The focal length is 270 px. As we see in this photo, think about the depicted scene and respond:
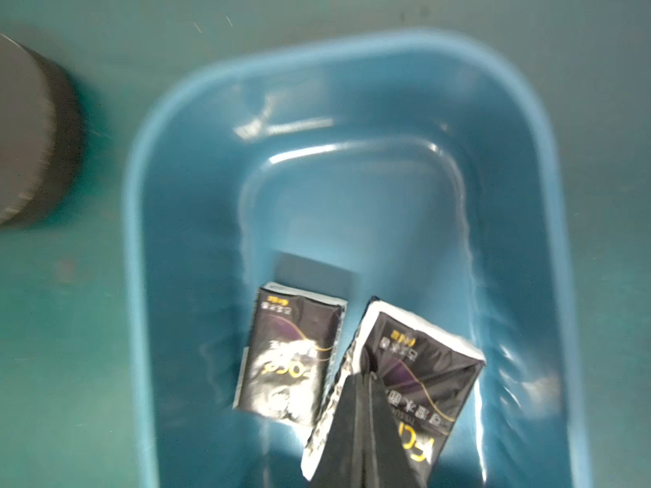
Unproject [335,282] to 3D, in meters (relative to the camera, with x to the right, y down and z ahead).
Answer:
(0.007, 0.022, 0.167)

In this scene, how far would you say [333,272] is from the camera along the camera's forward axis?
167mm

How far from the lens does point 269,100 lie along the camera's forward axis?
12.9 cm

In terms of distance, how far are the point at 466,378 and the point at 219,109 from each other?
137 millimetres

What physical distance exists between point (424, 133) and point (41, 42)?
0.272 m

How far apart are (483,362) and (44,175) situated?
0.869ft

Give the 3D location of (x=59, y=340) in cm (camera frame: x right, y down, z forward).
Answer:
(-18.1, 6.2, 20.8)

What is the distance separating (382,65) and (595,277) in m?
0.160

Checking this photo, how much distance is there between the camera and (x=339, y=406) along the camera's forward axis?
7.7 cm

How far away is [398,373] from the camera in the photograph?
8.2 cm

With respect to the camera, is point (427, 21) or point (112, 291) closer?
point (427, 21)

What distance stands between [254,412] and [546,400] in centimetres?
13.9

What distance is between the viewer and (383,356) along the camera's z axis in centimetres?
8.3

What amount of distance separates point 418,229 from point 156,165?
131 mm

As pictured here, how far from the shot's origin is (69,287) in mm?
207

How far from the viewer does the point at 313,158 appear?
0.558 ft

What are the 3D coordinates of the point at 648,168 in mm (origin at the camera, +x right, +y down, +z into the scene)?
(185, -40, 138)

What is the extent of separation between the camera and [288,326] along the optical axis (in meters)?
0.148

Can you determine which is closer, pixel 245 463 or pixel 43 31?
pixel 245 463

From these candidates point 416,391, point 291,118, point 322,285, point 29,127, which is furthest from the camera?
point 29,127

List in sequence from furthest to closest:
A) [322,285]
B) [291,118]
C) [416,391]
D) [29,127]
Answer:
1. [29,127]
2. [322,285]
3. [291,118]
4. [416,391]

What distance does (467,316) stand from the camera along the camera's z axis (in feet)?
0.494

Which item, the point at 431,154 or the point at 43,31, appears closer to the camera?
the point at 431,154
